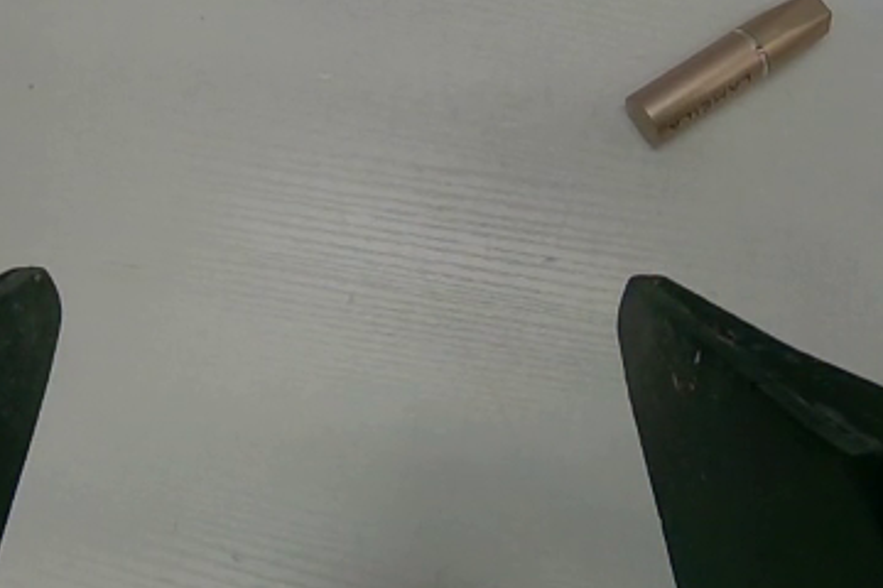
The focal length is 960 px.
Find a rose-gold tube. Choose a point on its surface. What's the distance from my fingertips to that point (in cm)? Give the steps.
Where the fingertips would meet: pixel (337, 291), depth: about 14.9 cm
Rose-gold tube: pixel (778, 33), depth: about 34.8 cm
Ahead = object depth - fingertip depth = 34.8 - 14.9 = 19.9 cm
Right of the fingertips: about 15.3 cm
Down from the fingertips: about -7.1 cm
Straight-line distance = sqrt(ahead^2 + right^2 + down^2) = sqrt(19.9^2 + 15.3^2 + (-7.1)^2) = 26.1 cm
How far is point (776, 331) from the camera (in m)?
0.343
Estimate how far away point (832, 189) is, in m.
0.351
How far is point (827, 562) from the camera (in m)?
0.084
